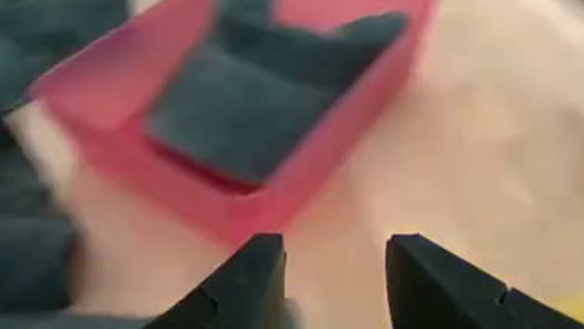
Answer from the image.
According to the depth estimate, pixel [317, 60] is thirty-three centimetres from the camera.
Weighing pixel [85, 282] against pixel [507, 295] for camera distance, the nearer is pixel [507, 295].
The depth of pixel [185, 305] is seven centimetres.
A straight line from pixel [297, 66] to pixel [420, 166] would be eleven centimetres long.
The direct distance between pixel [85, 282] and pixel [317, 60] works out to twenty centimetres.
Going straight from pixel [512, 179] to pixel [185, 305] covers thirty-two centimetres.
